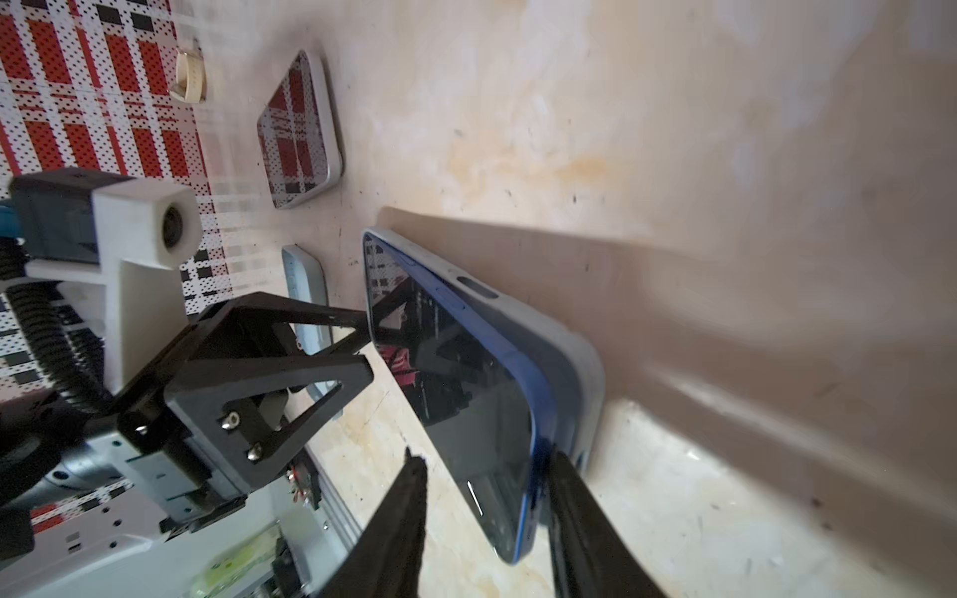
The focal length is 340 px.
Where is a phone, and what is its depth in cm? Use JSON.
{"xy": [503, 462], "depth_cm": 10.4}
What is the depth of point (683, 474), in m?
0.100
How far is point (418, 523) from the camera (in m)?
0.085
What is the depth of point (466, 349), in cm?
10.8
